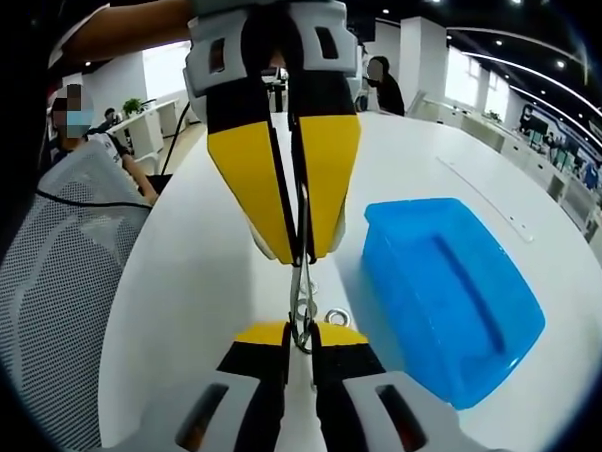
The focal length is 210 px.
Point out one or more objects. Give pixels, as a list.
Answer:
- mesh chair (52, 284)
- thin metal tweezers (300, 284)

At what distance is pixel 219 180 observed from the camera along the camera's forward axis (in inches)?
12.38

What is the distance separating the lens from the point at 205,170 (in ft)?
1.137

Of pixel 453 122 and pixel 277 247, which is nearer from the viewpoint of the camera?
pixel 277 247

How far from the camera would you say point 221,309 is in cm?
15.4

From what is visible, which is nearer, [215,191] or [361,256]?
[361,256]

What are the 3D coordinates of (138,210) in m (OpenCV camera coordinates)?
(-0.235, -0.023, 0.241)

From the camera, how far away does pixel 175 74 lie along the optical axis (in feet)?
9.662

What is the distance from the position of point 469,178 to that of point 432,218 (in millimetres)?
290

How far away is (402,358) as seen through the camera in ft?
0.392

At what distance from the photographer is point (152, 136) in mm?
2508

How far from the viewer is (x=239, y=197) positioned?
6.2cm

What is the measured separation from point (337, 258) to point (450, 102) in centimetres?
544.9

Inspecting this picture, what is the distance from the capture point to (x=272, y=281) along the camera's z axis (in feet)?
0.579

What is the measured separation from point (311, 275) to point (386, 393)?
0.135m

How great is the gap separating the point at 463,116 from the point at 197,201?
10.568 feet

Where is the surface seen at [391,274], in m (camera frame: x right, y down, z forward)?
(0.065, 0.035, 0.140)

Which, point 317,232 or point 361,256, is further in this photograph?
point 361,256
